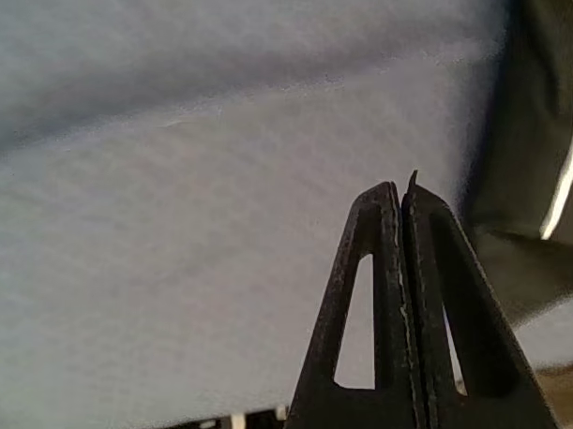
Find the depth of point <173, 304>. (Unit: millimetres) 219 millimetres.
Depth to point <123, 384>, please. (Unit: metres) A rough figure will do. 0.24 metres.
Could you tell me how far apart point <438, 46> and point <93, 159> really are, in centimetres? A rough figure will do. 12 centimetres.
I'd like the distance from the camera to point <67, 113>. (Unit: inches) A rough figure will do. 7 inches.
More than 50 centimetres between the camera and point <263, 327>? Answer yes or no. No.
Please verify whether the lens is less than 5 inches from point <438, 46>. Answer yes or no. No.
